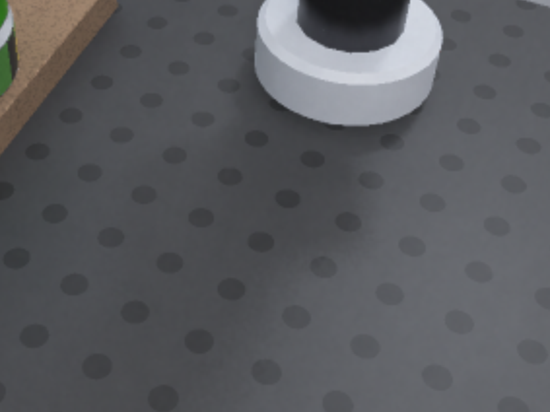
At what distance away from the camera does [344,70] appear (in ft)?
1.590

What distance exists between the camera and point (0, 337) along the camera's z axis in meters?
0.405

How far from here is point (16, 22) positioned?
1.685 feet

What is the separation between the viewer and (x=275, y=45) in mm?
497

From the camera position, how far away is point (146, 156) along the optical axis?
0.483 m

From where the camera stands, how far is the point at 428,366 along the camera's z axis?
41.4 centimetres

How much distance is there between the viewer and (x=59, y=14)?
1.709 ft

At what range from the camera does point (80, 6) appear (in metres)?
0.527
